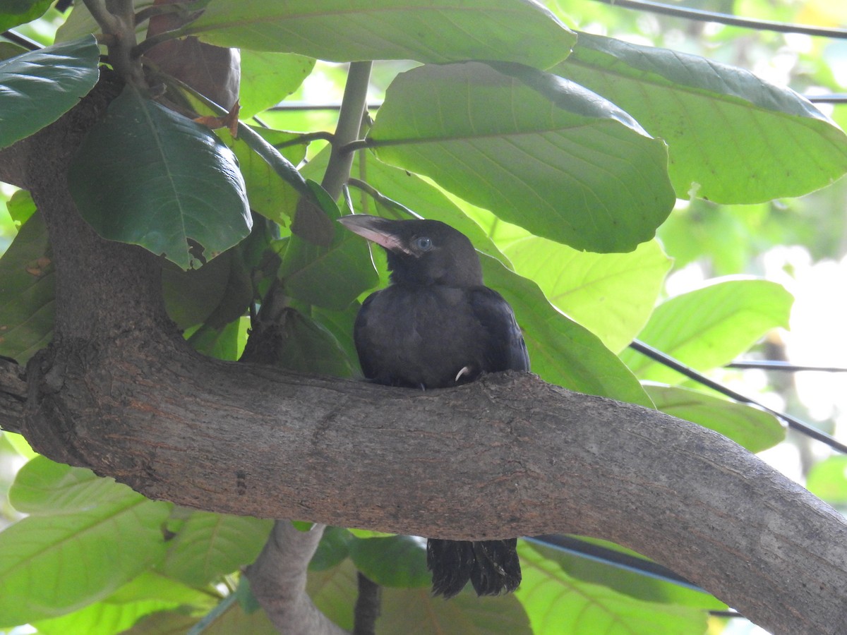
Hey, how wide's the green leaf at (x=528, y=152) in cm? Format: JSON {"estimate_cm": 12.2}
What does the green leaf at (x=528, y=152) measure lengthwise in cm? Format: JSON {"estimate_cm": 25.0}
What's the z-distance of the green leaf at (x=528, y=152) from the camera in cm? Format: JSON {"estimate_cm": 101.0}
